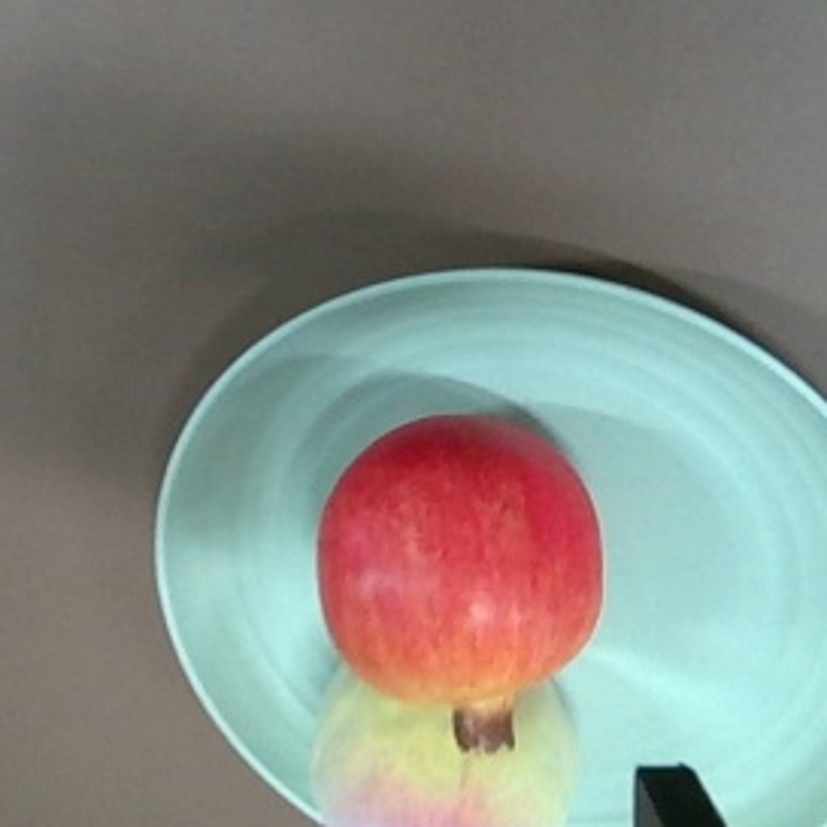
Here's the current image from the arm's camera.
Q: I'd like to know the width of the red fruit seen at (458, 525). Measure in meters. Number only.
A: 0.074
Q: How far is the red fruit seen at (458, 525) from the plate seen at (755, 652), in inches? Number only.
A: 4.7
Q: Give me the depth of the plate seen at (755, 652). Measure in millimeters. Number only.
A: 347
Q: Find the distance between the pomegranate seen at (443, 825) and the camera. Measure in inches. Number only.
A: 12.8
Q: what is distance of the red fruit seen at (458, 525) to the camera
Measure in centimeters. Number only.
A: 28.6
